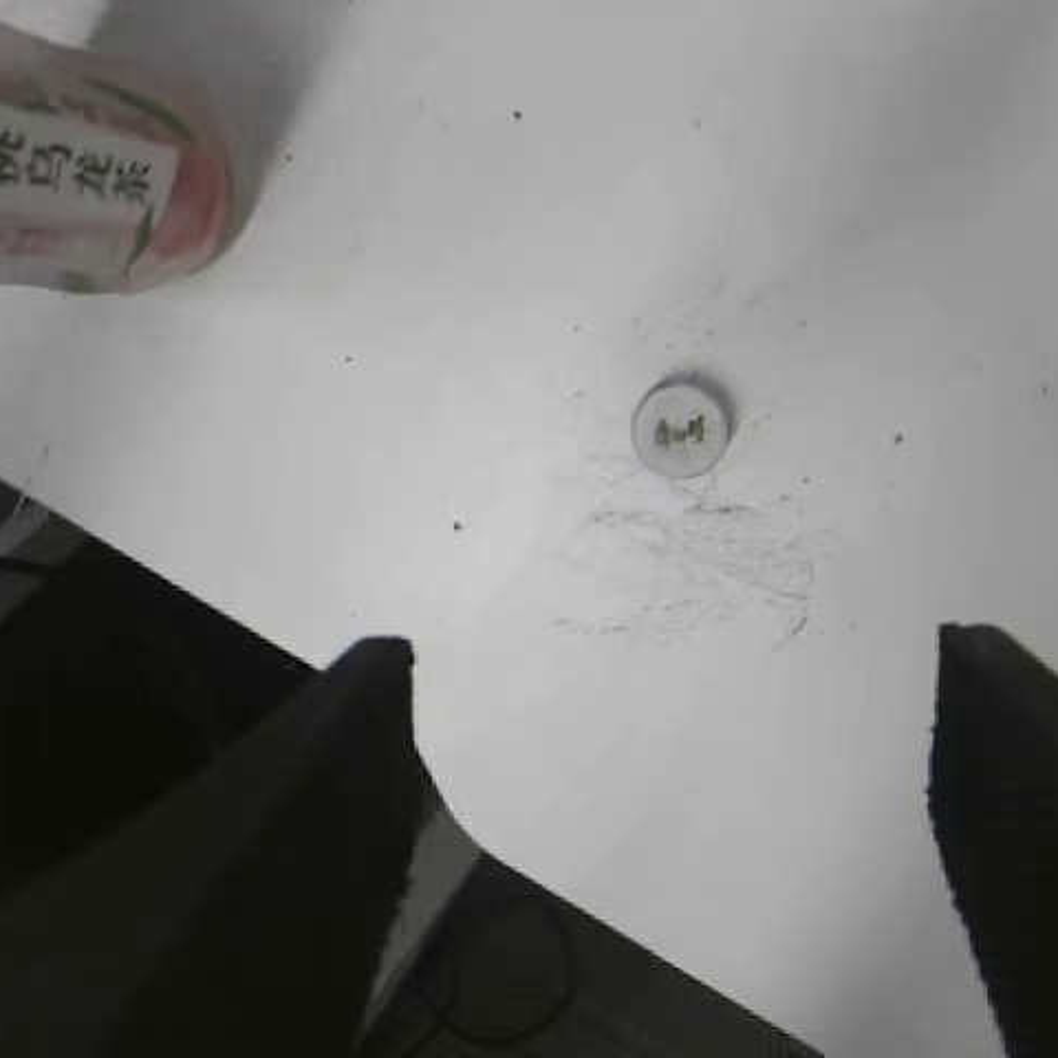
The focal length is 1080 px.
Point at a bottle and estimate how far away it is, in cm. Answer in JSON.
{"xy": [102, 155], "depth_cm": 25.1}
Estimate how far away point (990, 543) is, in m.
0.330
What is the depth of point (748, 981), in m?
0.365
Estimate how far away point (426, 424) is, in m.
0.333
